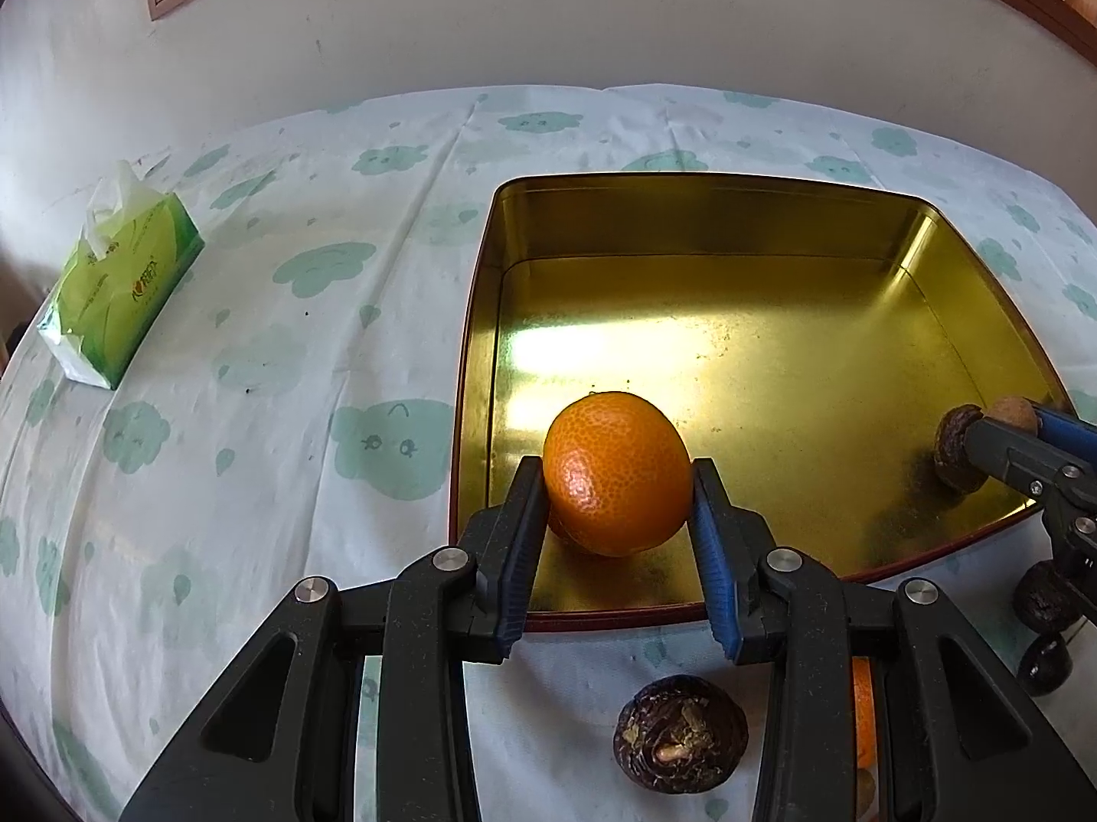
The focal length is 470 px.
**What's the orange at column 618, row 484's width?**
approx. 33 mm

**I'd like to know which is nearer the camera: the dark brown wrinkled fruit at column 682, row 735 or the gold tray at column 805, row 328.**
the dark brown wrinkled fruit

